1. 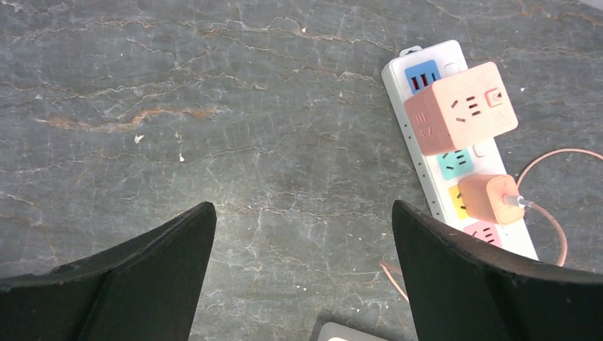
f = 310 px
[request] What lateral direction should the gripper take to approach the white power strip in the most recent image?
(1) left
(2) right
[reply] 2
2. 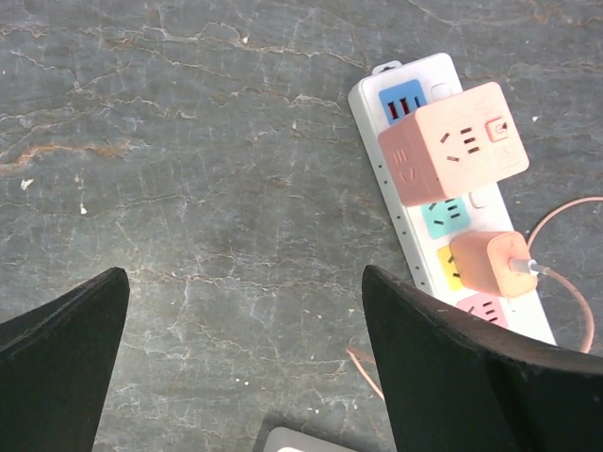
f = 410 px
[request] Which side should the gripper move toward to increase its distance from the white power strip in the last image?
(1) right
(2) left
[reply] 2
